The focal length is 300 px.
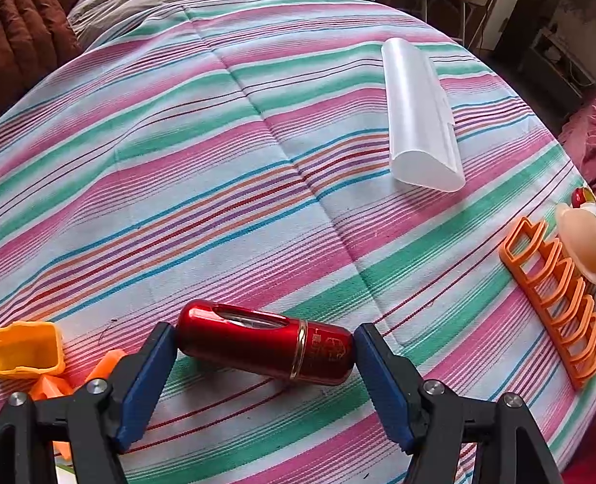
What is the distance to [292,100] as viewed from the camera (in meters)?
0.190

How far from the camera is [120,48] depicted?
204 mm

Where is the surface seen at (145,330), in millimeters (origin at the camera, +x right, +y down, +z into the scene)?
(-69, 41, 120)

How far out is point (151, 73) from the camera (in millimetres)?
193

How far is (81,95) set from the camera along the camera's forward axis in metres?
0.178

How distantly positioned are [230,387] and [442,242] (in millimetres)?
135

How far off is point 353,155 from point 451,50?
0.866 feet

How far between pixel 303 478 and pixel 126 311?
0.113 m

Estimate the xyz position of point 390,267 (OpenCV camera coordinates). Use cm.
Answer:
(4.8, 1.3, 14.7)

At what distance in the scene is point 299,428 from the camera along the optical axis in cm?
11.0

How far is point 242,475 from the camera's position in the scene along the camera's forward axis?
0.097 m

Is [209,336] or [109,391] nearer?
[109,391]

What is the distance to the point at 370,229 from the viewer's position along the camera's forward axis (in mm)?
155

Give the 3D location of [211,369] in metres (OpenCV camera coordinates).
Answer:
(-0.037, 0.056, 0.117)

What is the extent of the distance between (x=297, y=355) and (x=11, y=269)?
17.7cm

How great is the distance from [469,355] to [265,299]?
0.112 m

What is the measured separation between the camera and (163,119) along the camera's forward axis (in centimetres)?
17.1

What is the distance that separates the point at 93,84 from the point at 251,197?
18.8cm

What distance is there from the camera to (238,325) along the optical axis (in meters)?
0.102

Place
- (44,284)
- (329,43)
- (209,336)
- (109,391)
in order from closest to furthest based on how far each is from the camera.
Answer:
(109,391), (209,336), (44,284), (329,43)

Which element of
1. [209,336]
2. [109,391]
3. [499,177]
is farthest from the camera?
[499,177]

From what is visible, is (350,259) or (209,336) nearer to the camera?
(209,336)

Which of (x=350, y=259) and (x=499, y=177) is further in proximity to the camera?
(x=499, y=177)
